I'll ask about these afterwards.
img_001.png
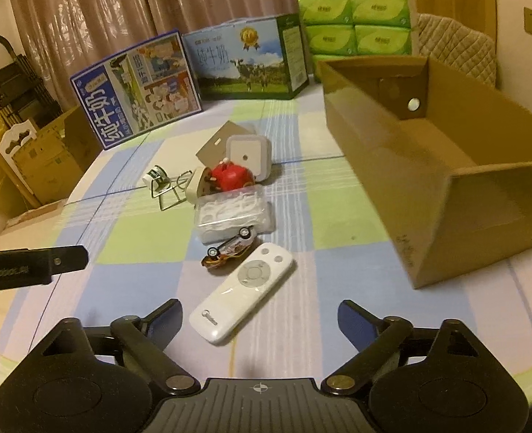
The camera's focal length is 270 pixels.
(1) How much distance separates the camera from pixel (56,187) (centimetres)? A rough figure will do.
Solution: 106 cm.
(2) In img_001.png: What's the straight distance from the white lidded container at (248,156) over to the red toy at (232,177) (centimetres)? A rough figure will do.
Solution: 5 cm.
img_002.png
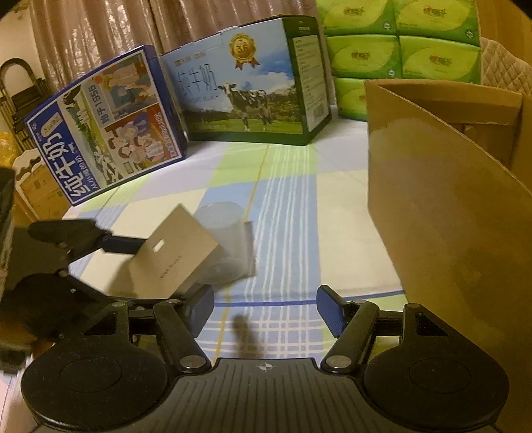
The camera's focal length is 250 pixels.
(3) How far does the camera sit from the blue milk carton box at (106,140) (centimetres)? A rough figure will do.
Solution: 35 cm.
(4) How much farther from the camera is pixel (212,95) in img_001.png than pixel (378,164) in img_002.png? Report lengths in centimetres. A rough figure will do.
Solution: 50 cm.
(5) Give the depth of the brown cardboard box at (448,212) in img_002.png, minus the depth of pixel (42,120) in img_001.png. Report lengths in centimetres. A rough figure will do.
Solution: -123 cm.
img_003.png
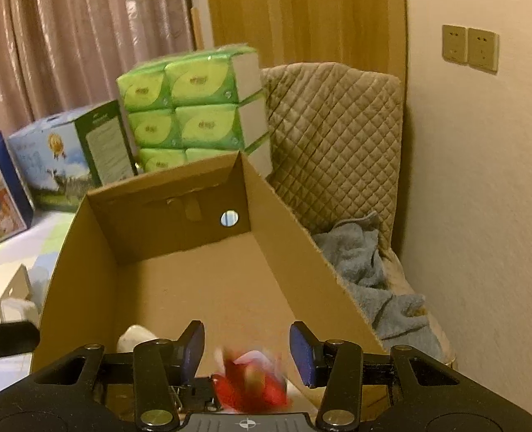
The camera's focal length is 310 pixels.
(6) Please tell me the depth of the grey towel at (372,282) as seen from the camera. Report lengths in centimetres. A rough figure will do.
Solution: 70 cm.
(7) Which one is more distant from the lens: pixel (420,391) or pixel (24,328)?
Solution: Pixel (24,328).
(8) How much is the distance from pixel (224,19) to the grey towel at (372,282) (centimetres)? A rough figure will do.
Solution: 69 cm.
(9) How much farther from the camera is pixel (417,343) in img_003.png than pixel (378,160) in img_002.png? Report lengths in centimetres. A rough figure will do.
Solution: 42 cm.
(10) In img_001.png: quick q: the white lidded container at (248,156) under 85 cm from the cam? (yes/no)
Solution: Yes.
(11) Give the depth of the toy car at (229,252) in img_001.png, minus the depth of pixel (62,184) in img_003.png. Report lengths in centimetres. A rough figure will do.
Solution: -26 cm.
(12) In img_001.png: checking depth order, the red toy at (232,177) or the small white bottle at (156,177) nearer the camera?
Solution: The red toy.
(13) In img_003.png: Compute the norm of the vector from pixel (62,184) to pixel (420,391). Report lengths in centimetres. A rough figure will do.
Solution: 66 cm.
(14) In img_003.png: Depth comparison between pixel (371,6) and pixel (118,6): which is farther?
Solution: Pixel (118,6).
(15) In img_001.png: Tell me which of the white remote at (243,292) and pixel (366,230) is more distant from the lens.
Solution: Pixel (366,230).
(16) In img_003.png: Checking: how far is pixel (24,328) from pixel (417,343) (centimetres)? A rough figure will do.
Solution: 69 cm.
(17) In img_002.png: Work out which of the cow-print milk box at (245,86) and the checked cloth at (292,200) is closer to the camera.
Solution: The checked cloth.
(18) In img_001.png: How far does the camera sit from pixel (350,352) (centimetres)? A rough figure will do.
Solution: 19 cm.
